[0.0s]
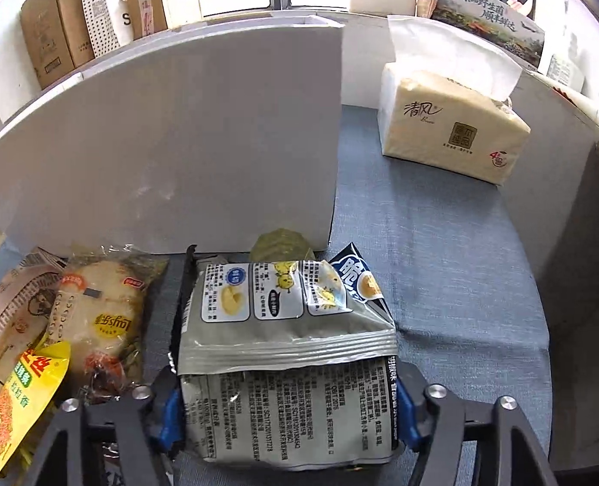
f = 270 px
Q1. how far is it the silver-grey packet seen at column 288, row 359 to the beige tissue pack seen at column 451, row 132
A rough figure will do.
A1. 216mm

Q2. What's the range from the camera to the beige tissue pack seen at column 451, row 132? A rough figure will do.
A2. 184mm

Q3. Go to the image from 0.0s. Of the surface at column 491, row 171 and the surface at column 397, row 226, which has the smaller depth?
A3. the surface at column 397, row 226

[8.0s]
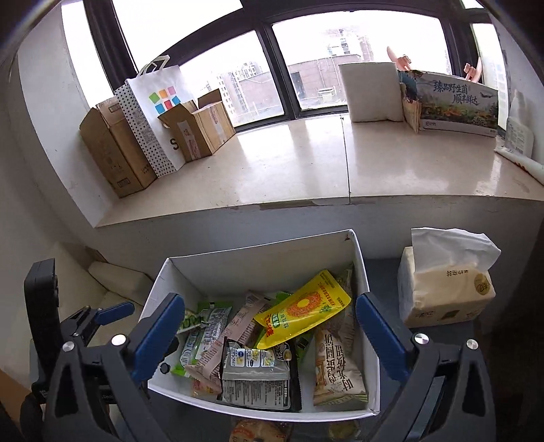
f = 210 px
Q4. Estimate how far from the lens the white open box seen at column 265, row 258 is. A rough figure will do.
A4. 284mm

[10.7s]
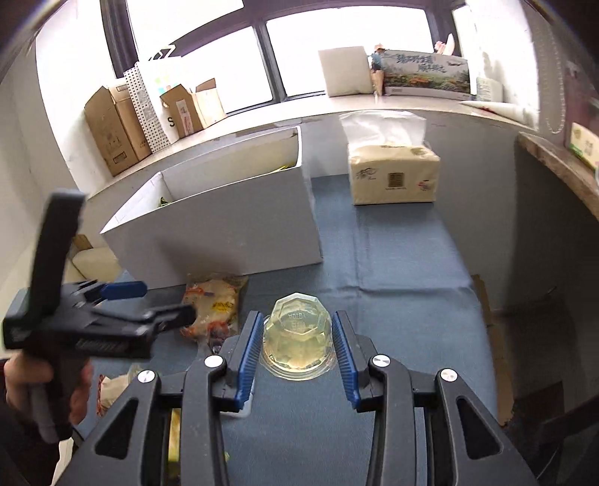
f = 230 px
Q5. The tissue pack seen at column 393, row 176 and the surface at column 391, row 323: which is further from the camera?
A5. the tissue pack seen at column 393, row 176

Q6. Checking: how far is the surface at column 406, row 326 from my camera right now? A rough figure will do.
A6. 185mm

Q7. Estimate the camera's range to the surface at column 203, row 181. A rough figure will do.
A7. 396mm

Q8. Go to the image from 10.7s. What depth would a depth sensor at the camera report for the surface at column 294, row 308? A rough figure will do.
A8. 115mm

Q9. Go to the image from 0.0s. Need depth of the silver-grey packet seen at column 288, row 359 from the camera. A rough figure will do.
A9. 79mm

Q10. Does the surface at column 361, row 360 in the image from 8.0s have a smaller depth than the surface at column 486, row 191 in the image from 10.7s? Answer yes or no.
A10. yes

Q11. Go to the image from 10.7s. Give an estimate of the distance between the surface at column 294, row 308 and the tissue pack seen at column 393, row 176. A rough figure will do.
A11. 263mm

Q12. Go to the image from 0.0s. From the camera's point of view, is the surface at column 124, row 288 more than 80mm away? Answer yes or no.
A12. yes

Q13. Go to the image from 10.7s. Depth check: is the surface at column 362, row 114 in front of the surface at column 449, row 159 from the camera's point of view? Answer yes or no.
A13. yes

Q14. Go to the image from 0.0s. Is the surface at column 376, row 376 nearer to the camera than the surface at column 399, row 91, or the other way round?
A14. the surface at column 376, row 376

